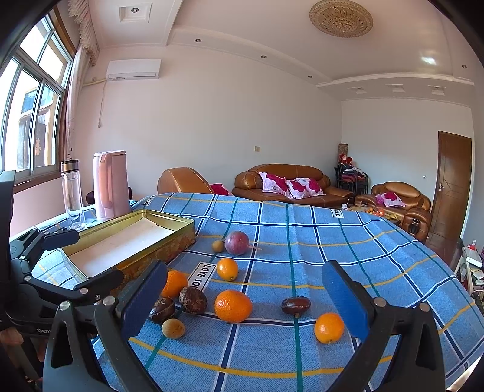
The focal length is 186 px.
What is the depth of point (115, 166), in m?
0.473
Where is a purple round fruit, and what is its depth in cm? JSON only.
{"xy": [237, 242], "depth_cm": 35.9}
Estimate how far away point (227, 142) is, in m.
2.773
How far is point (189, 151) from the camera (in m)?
2.532
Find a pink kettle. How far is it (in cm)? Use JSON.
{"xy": [108, 184], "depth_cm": 44.7}
